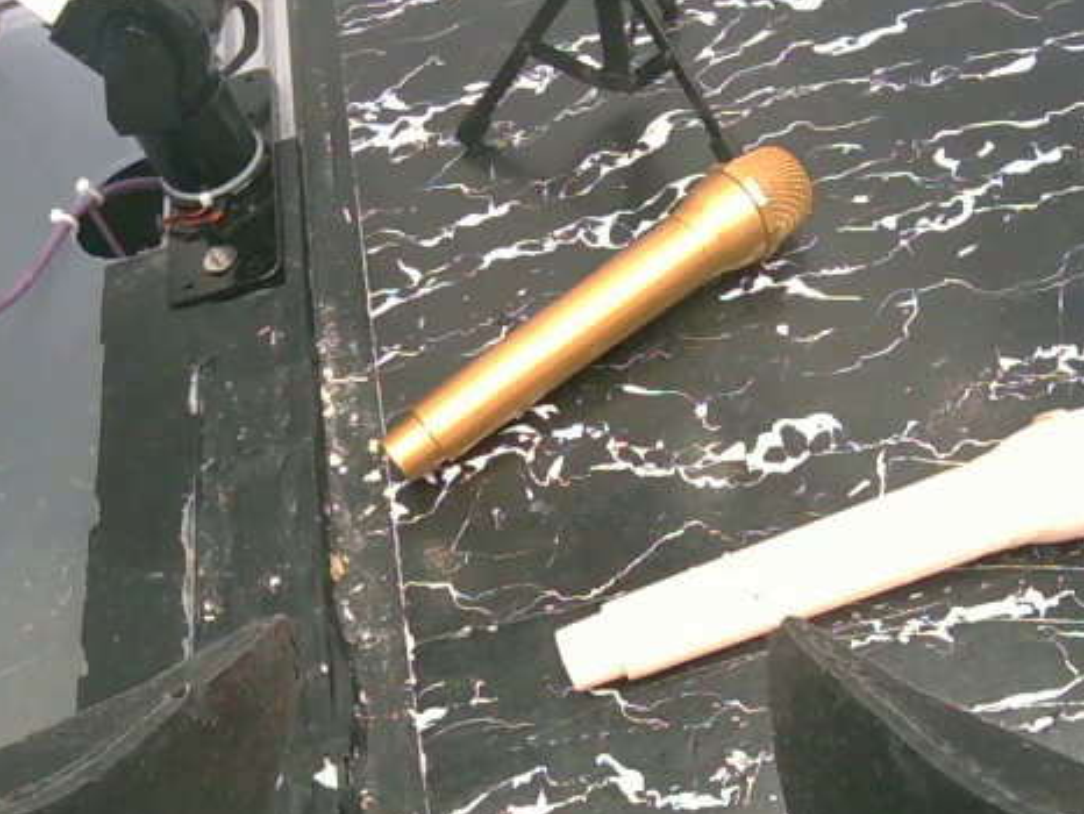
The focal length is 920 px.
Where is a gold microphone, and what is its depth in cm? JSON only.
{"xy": [754, 198], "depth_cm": 41.1}
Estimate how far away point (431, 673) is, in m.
0.379
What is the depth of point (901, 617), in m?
0.350
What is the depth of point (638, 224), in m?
0.477
